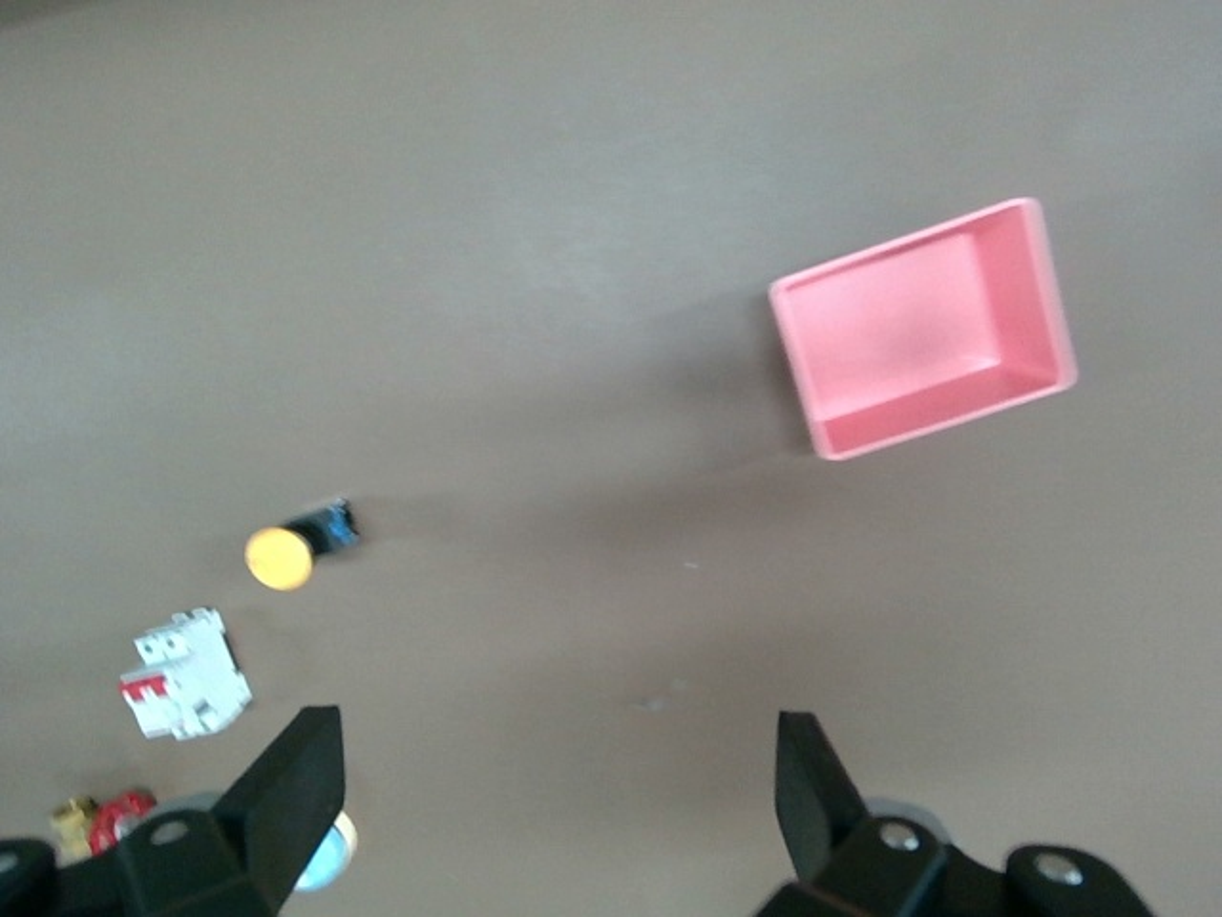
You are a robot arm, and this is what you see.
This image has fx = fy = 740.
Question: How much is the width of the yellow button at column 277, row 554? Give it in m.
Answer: 0.040 meters

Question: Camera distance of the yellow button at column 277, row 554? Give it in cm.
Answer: 44.8 centimeters

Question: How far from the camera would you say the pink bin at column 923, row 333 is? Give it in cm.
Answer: 47.3 centimeters

